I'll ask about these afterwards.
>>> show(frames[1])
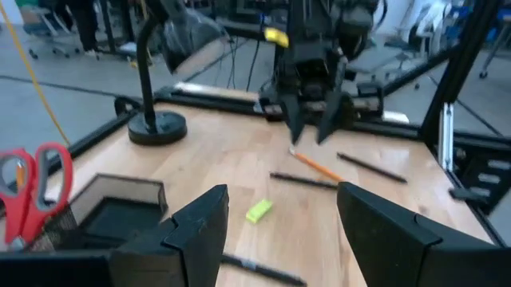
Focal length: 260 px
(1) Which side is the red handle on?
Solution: left
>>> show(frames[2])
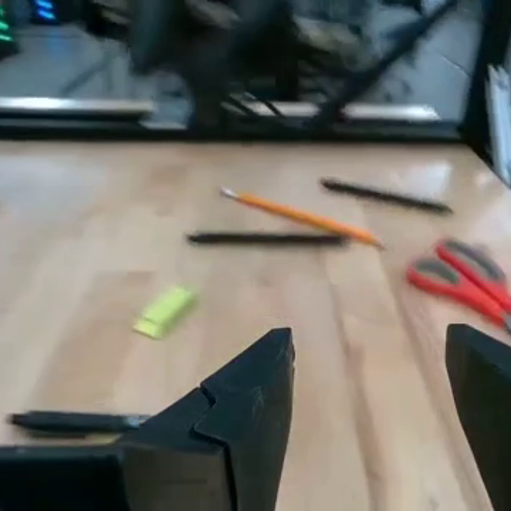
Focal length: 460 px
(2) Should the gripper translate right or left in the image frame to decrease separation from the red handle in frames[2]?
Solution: right
